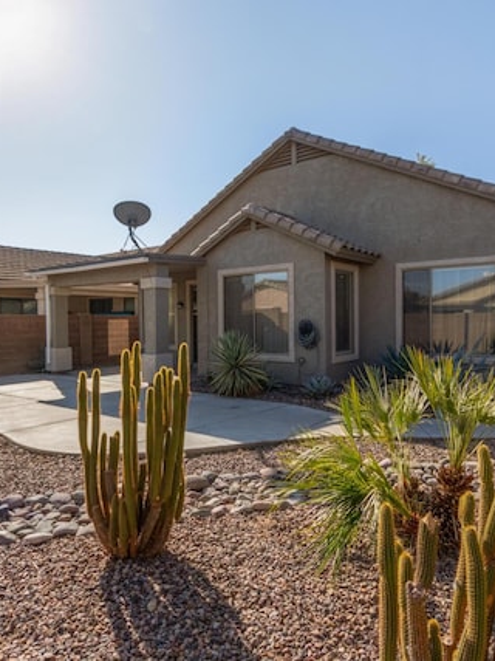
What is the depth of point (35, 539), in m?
4.334
